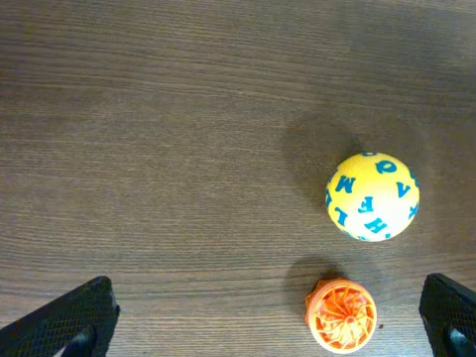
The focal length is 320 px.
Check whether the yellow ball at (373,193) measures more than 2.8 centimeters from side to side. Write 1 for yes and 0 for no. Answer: 1
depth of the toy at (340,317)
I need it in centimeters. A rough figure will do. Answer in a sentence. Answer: The range from the camera to the toy at (340,317) is 24 centimeters.
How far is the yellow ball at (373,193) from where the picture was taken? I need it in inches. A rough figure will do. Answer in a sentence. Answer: Seen from the camera, the yellow ball at (373,193) lies at a depth of 8 inches.
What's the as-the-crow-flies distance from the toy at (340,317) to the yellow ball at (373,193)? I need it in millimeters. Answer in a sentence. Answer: The Euclidean distance from the toy at (340,317) to the yellow ball at (373,193) measures 97 millimeters.
